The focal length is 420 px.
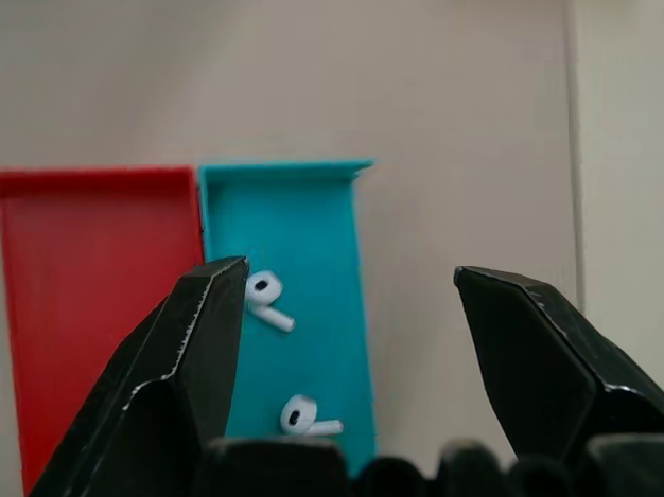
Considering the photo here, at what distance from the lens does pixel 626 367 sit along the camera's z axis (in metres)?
0.061

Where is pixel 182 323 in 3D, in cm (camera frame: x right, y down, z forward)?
(-2.4, 1.2, 6.6)

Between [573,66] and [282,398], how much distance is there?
0.253 m

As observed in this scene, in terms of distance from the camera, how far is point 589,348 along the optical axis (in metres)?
0.064

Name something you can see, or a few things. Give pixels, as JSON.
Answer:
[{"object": "teal tray", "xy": [309, 208]}]

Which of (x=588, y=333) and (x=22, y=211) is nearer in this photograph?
(x=588, y=333)

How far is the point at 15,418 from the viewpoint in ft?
0.473

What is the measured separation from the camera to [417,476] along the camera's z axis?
0.188 feet

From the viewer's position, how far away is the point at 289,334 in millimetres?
175

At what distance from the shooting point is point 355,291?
0.186m

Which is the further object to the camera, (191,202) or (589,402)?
(191,202)

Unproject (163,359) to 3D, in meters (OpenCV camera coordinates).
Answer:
(-0.024, 0.016, 0.060)

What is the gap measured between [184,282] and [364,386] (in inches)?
4.93

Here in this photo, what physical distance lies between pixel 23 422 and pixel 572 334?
0.562ft

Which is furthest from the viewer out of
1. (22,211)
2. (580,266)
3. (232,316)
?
(580,266)

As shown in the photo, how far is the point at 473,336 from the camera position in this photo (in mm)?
97

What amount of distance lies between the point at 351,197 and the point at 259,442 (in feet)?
0.481

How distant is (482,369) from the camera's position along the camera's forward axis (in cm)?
9.3
